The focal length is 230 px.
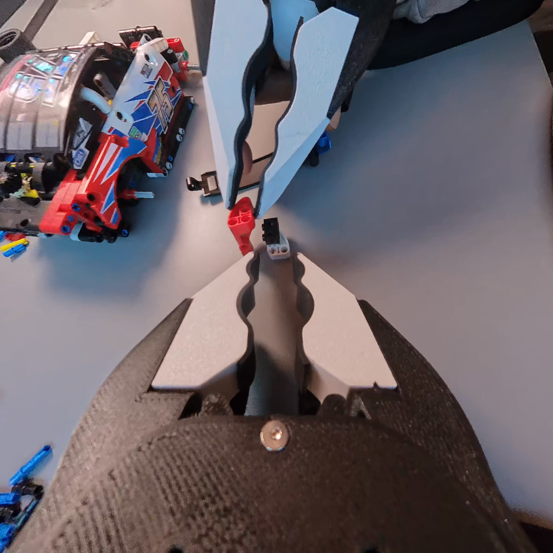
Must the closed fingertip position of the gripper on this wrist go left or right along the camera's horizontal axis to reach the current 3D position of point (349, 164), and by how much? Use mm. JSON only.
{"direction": "right", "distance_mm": 58}

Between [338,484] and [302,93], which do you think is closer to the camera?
[338,484]

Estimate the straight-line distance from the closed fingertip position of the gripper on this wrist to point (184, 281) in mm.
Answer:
73

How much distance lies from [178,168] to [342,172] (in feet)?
0.471

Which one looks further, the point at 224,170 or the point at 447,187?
the point at 447,187

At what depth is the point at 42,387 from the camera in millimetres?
161

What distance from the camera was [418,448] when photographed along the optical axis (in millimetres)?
52

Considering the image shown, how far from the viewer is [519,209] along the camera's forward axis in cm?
15.0

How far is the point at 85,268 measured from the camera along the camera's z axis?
0.189 m

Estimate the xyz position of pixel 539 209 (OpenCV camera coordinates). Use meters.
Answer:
(0.168, -0.043, 0.148)

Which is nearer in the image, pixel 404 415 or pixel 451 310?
pixel 404 415

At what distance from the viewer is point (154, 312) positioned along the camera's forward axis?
16.7 centimetres

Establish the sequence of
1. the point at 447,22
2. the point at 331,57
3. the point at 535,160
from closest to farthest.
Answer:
1. the point at 331,57
2. the point at 535,160
3. the point at 447,22

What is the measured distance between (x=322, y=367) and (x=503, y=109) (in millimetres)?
245

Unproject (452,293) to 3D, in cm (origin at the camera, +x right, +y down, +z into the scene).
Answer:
(10.7, 1.0, 14.1)

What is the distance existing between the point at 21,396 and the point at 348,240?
0.252m

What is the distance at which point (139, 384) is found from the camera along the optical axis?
6.4 cm

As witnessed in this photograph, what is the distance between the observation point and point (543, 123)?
167mm

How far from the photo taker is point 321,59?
11.1cm

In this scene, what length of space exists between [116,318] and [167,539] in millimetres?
167

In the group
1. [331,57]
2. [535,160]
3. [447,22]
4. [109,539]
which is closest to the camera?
[109,539]

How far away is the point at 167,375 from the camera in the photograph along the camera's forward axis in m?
0.066

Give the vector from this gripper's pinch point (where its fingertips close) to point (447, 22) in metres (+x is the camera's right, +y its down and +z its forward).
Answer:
(0.141, -0.195, 0.039)

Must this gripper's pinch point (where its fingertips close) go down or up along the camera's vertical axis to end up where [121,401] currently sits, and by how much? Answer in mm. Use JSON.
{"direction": "down", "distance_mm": 47}

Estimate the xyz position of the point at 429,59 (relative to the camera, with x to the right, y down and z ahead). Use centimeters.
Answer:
(13.4, -19.0, 20.4)

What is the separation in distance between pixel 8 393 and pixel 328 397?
0.233 m

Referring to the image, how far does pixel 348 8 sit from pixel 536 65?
0.196 metres
